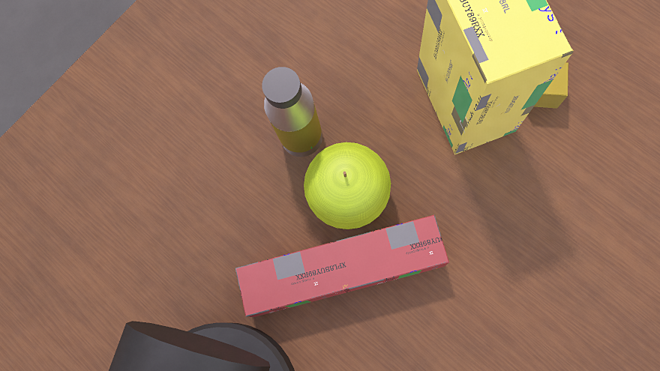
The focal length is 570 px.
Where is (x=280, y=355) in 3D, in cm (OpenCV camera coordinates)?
(-4.3, 14.7, 49.6)

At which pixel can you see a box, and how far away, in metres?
[488,63], 0.396 metres

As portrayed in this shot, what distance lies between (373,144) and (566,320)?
0.240 m

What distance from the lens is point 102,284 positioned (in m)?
0.556

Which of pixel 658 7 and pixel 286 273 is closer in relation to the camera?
pixel 286 273

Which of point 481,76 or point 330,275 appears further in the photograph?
point 330,275

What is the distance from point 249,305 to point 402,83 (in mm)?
264

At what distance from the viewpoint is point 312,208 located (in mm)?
512

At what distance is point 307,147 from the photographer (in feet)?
1.791

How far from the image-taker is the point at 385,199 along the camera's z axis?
506mm

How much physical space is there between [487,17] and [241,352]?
295 millimetres

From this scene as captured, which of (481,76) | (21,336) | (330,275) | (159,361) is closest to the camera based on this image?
(159,361)

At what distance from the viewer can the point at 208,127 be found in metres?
0.585

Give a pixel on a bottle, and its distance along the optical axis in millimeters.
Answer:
(292, 112), 468 millimeters

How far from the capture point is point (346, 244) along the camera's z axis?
507 millimetres

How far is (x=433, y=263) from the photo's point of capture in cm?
49.7

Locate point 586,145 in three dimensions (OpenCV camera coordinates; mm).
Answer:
(246, -39, 551)

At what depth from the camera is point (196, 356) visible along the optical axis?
34.3 centimetres

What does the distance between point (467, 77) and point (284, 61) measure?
0.229 m
